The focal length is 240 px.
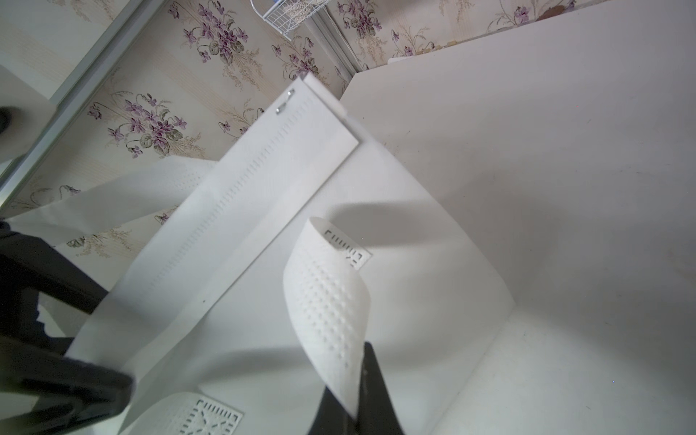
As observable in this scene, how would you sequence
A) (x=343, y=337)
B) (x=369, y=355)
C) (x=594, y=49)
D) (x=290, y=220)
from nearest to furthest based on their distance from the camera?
1. (x=343, y=337)
2. (x=369, y=355)
3. (x=290, y=220)
4. (x=594, y=49)

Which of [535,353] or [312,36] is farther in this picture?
[312,36]

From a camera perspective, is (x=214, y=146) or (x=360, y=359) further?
(x=214, y=146)

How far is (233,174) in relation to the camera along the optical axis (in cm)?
10.9

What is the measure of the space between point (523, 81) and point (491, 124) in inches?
2.89

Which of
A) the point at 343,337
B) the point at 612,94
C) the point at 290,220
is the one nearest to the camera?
the point at 343,337

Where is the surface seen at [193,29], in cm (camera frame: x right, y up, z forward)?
(-31.7, 35.0, 48.9)

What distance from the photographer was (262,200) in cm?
11.0

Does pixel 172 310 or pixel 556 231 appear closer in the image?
pixel 172 310

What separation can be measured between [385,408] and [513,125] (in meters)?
0.356

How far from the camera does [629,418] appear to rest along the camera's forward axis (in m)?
0.164

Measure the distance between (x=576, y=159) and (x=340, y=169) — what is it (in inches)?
11.01

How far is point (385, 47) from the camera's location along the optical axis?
23.79 inches

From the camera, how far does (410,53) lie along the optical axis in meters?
0.577

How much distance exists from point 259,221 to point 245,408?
0.106 meters

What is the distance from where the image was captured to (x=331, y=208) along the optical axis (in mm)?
117

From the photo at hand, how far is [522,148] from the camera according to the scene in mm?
294

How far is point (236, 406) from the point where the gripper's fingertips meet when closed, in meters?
0.093

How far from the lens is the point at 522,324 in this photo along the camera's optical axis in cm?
22.0

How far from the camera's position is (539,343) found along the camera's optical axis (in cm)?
20.8

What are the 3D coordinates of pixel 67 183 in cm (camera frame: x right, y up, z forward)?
(-49.8, 5.4, 42.9)

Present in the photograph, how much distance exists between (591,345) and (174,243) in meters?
0.292

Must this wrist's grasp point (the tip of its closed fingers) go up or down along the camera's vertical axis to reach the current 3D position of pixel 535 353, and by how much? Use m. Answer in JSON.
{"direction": "down", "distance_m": 0.059}

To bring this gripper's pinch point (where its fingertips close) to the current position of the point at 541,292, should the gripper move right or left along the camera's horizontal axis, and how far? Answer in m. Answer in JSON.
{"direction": "right", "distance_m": 0.173}

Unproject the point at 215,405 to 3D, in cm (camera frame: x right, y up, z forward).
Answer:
(-7.5, -9.8, 13.5)

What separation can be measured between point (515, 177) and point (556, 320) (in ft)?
0.480

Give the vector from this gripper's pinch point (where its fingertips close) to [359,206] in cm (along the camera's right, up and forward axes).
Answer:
(0.4, 5.5, 2.4)
